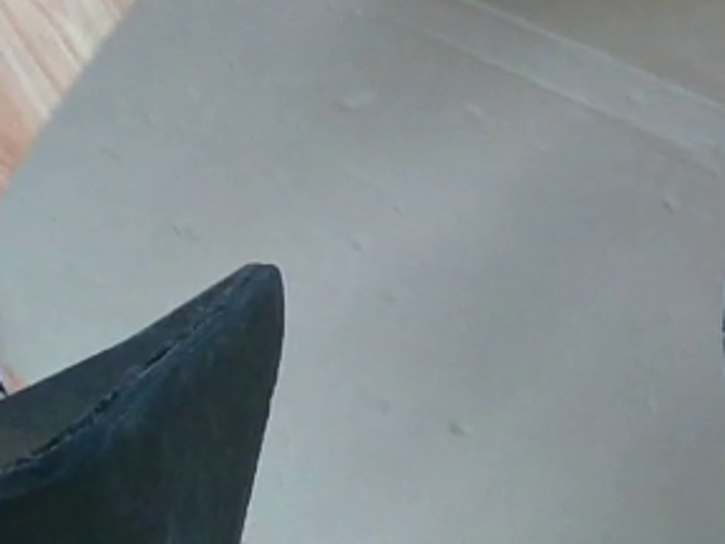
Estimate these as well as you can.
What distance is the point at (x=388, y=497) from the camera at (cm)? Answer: 29.2cm
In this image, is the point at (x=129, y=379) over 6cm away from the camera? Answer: Yes
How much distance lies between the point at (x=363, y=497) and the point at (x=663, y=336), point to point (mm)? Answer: 99mm
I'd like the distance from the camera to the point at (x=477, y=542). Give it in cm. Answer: 28.3cm
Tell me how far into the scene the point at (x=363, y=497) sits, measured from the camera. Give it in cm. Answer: 29.3cm
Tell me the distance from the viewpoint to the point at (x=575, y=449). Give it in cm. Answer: 28.2cm
